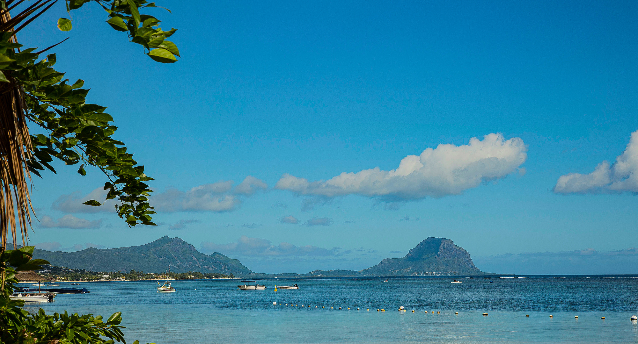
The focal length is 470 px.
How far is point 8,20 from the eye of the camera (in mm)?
1925

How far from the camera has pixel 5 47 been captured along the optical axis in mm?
1451

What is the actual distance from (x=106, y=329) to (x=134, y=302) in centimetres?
7671

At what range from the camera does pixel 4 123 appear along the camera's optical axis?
81.1 inches

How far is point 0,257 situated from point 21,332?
1.98 feet

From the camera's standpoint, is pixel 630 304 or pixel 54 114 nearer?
pixel 54 114

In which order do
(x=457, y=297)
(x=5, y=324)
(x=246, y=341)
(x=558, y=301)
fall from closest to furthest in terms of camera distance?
(x=5, y=324) < (x=246, y=341) < (x=558, y=301) < (x=457, y=297)

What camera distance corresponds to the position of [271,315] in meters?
49.0

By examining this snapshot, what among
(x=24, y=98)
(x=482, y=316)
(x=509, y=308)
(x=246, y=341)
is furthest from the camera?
(x=509, y=308)

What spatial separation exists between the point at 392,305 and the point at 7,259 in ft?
197

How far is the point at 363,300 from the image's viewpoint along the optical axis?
226ft

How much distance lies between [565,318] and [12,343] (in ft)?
156

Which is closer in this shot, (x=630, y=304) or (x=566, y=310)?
(x=566, y=310)

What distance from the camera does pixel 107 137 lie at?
94.6 inches

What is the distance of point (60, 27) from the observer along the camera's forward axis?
64.2 inches

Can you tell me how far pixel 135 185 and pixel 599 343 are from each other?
106 feet

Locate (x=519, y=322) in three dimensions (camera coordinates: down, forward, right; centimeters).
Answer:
(1255, 3916, 1673)

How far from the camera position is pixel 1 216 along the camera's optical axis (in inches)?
88.9

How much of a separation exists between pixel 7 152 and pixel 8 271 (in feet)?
2.33

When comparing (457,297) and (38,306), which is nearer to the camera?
(38,306)

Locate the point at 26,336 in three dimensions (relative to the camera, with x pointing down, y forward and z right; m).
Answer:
(0.88, 2.50, -1.56)

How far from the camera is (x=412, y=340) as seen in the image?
30.4 metres

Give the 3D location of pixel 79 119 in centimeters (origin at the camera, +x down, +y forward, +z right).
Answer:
(-24, 218, -111)
